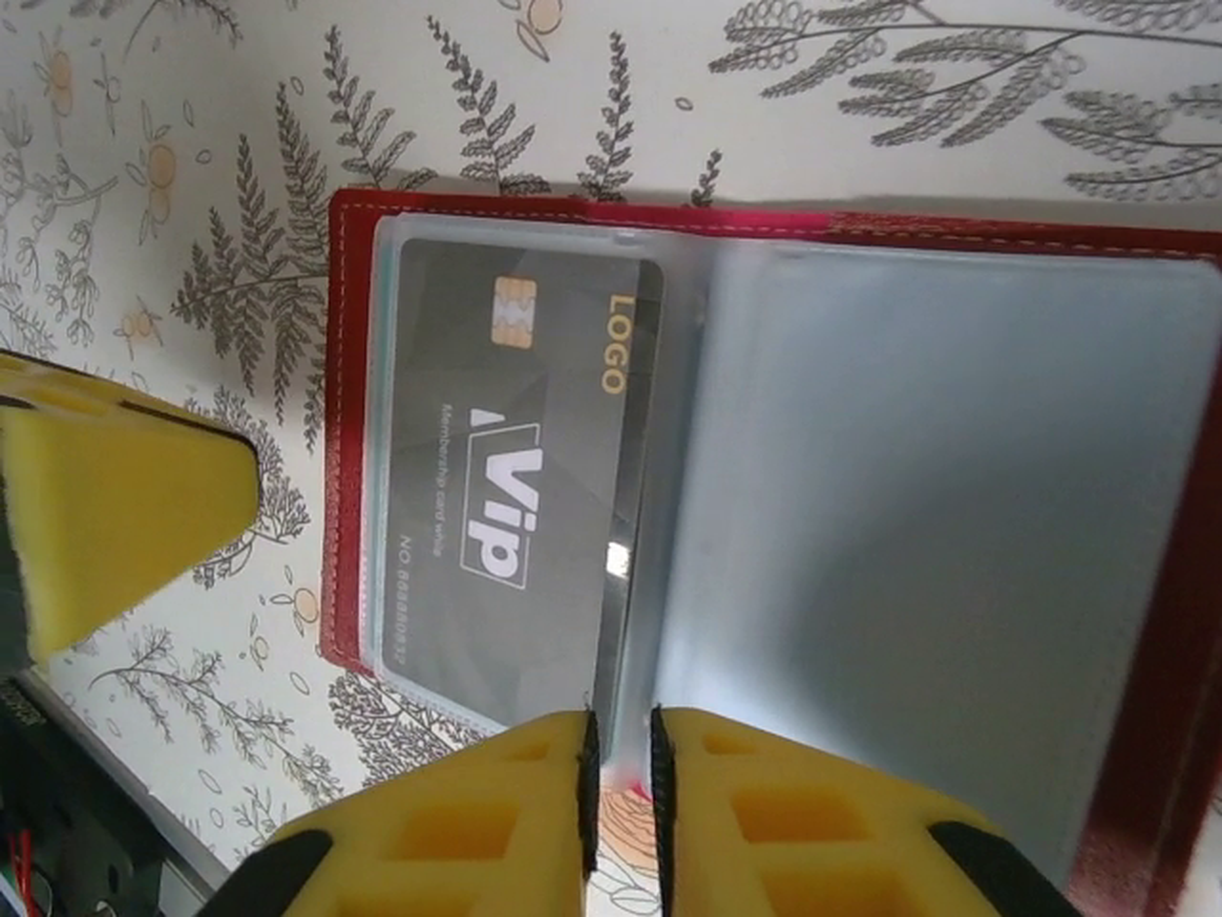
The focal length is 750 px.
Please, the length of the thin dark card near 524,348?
8.7 cm.
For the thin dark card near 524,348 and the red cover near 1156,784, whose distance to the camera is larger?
The thin dark card.
